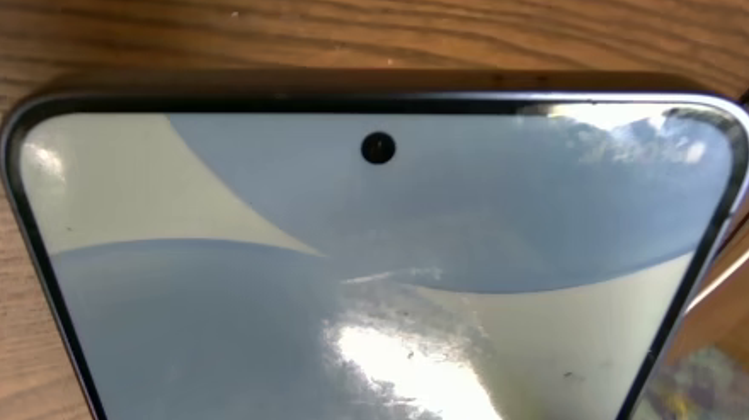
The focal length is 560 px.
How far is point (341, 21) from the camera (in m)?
0.163
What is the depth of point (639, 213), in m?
0.061
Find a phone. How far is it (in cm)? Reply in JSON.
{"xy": [373, 266], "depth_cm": 6.5}
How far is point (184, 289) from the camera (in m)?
0.067
